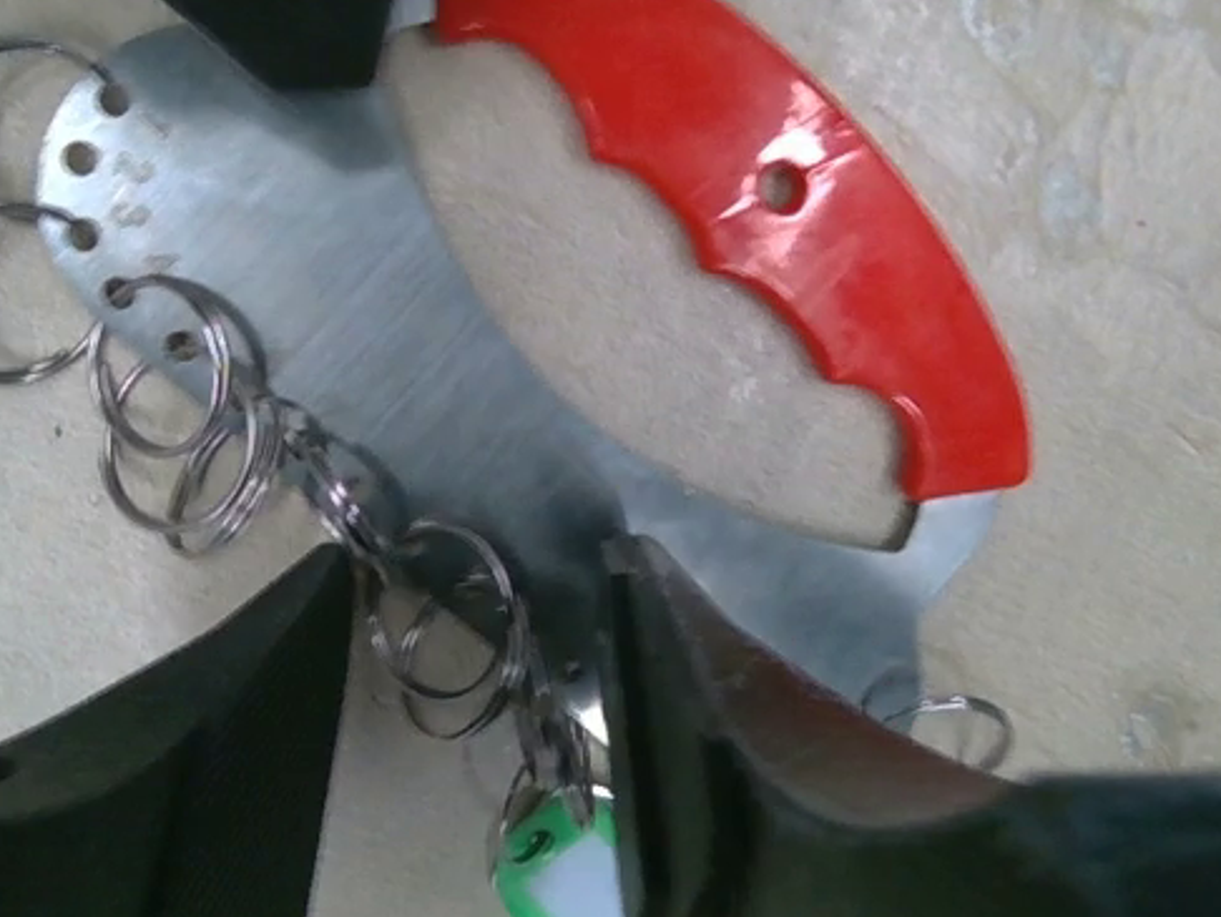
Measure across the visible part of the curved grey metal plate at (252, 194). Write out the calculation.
Real size ≈ 14.9 cm
Opposite edges: (60, 106), (916, 671)
Size in the image = √((916 - 60)² + (671 - 106)²) = 1026 px
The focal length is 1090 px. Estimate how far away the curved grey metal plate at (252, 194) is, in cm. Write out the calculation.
Depth = focal length × real size / size in the image = 1090 × 14.9 / 1026 = 15.8 cm
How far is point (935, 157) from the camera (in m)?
0.160
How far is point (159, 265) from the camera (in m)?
0.144
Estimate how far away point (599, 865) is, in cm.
16.4
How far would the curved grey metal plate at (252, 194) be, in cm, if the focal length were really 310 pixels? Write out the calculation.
Depth = focal length × real size / size in the image = 310 × 14.9 / 1026 = 4.5 cm
